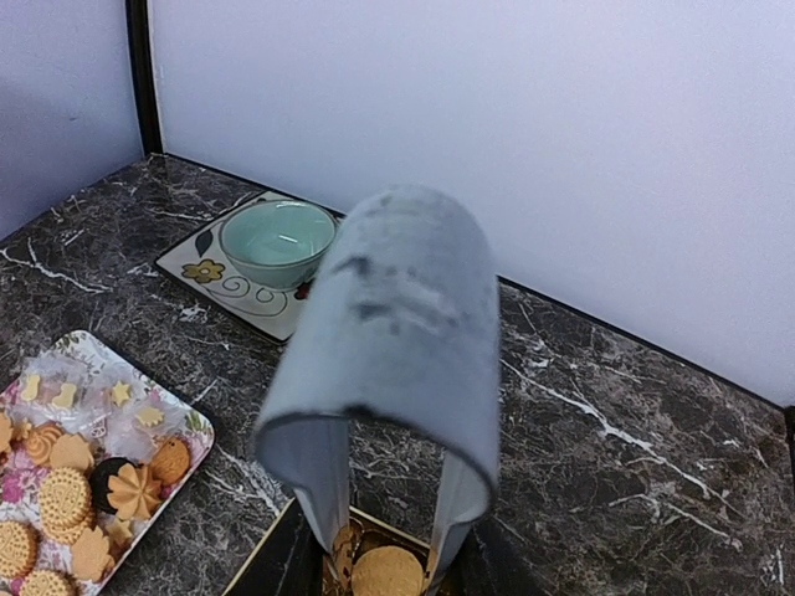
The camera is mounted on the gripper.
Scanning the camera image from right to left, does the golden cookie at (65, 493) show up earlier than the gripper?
No.
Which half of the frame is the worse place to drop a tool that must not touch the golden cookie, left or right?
Left.
